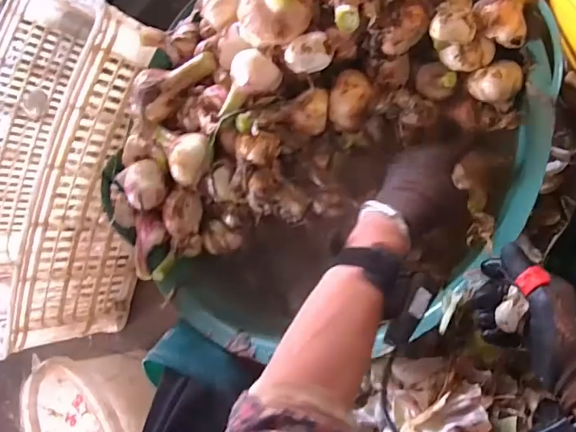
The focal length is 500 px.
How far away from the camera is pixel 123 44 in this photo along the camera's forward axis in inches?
24.89

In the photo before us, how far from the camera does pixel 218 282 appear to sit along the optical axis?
64.0 cm

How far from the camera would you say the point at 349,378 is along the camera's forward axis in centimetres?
34.3

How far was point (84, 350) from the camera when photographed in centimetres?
98.6

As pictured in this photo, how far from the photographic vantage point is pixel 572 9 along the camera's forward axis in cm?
32.9

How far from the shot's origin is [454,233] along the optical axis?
0.51 meters

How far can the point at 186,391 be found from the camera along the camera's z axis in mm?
523

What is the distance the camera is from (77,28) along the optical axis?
90.0cm
